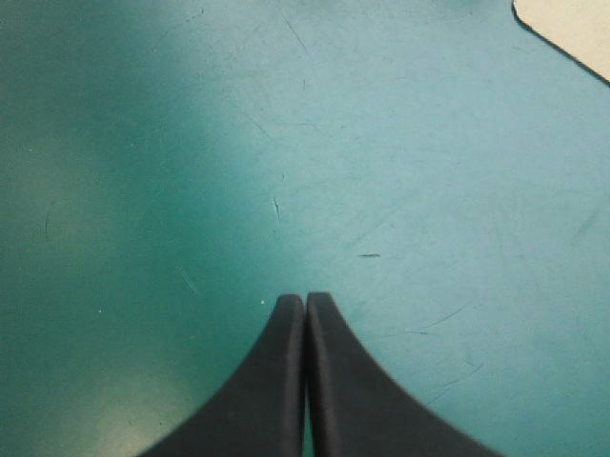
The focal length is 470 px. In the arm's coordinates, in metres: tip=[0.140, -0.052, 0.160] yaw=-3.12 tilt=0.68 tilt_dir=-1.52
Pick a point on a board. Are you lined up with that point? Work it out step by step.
Board: pixel (572, 29)
Going straight down, the gripper lands at: (311, 340)
Error right in the image ≈ 0.140 m
Error up in the image ≈ 0.152 m
Image right, in the arm's axes = (cos(yaw), sin(yaw)) = (cos(-3.12), sin(-3.12)) = (-1.000, -0.022)
Image up, in the arm's axes = (-sin(yaw), cos(yaw)) = (0.022, -1.000)
Move = error right × image right + error up × image up = 0.140 × (-1.000, -0.022) + 0.152 × (0.022, -1.000) = (-0.137, -0.155) m
Target = tip + move = (0.140, -0.052) + (-0.137, -0.155) = (0.003, -0.207) m
Distance to move = √((-0.137)² + (-0.155)²) = 0.207 m
Lined up (within 0.02 m)? 0.207 ≥ 0.02, so no
